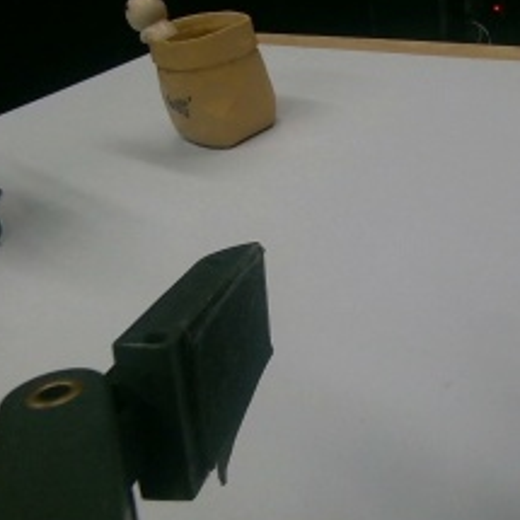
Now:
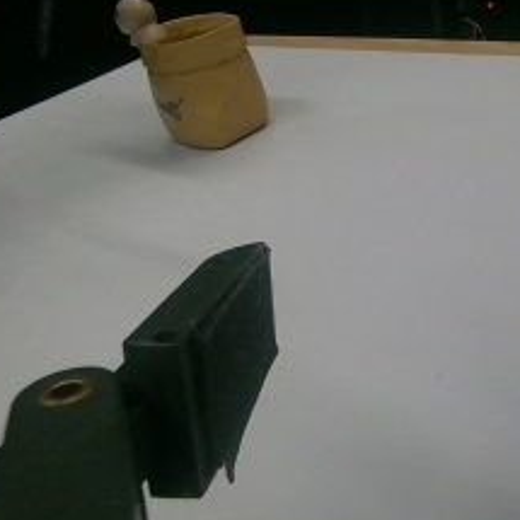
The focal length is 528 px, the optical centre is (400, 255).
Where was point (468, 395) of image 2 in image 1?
[477, 404]
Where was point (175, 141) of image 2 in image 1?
[183, 139]
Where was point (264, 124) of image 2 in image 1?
[272, 124]
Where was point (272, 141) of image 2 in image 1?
[279, 141]
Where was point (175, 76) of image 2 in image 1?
[184, 73]
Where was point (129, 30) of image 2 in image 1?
[139, 26]
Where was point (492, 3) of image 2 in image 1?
[499, 6]
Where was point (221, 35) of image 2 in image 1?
[232, 33]
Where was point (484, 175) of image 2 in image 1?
[494, 181]
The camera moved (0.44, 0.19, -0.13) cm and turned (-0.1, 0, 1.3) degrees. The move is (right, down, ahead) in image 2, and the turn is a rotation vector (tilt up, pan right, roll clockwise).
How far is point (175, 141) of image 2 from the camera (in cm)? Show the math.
Match in image 1: (183, 139)
Lens distortion: small
With the camera's turn undone = (183, 139) rotated by (0.1, 0, -1.3) degrees = (180, 143)
Parallax in x = 180 - 175 = 5 px, too small to triangulate
Depth by eye ≈ 40.5 cm
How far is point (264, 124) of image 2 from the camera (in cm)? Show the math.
Match in image 1: (272, 124)
Lens distortion: small
With the camera's turn undone = (272, 124) rotated by (0.1, 0, -1.3) degrees = (269, 126)
Parallax in x = 269 - 264 = 5 px, too small to triangulate
Depth by eye ≈ 40.3 cm
